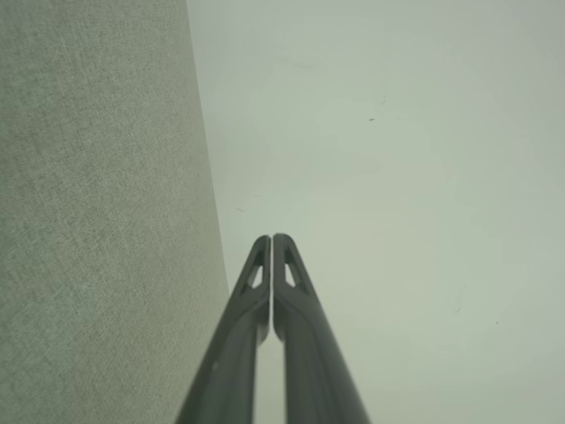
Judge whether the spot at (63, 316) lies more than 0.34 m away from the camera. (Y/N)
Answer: N
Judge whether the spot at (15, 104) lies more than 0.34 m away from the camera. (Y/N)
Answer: N
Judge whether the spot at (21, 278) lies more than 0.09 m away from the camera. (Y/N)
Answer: Y
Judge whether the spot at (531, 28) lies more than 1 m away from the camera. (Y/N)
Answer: N
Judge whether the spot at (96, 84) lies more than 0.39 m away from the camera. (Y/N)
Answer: N
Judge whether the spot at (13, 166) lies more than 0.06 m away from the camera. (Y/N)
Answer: Y
